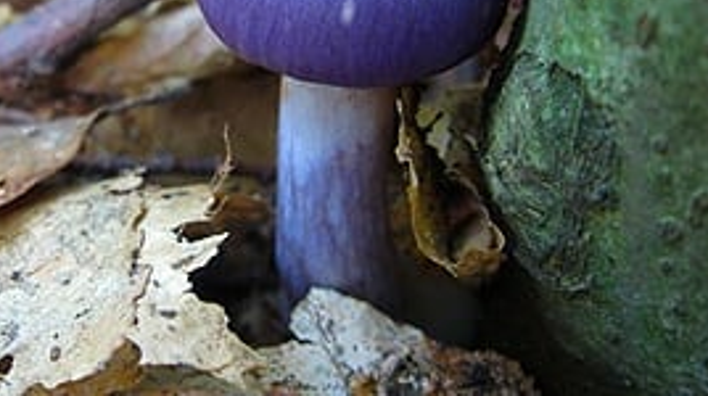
What's the depth of the decaying leaf located at (17,304) in this frame? Report lengths in cm. Use a full sentence. In this image, the depth of the decaying leaf located at (17,304) is roughly 25.6 cm.
The purple mushroom located at (344,3) and the mushroom stem located at (336,191): which of them is farther from the lens? Use a full sentence. In this photo, of the purple mushroom located at (344,3) and the mushroom stem located at (336,191), the more distant one is the mushroom stem.
The spot at (590,294) closer than 10 cm to the lens? Reply YES or NO. NO
